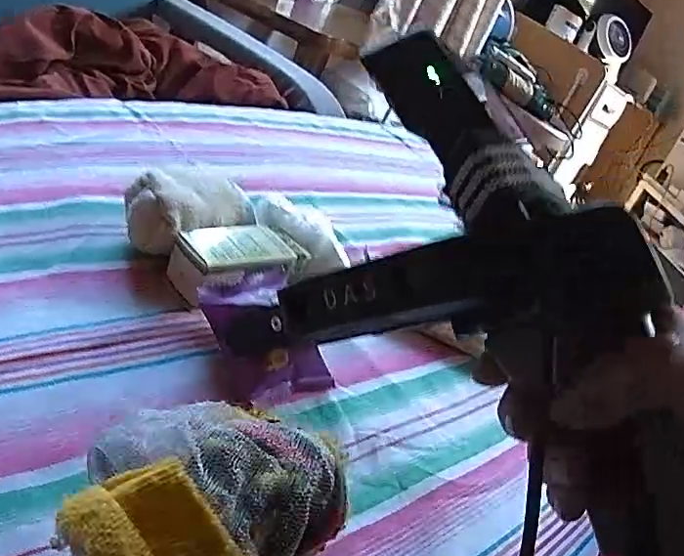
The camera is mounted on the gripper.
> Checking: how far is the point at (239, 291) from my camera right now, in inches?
10.9
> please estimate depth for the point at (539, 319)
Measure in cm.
16.8
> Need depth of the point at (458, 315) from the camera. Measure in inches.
7.1
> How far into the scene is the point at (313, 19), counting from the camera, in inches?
44.1
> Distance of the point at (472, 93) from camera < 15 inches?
yes
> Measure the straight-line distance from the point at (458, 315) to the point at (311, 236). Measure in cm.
17.6
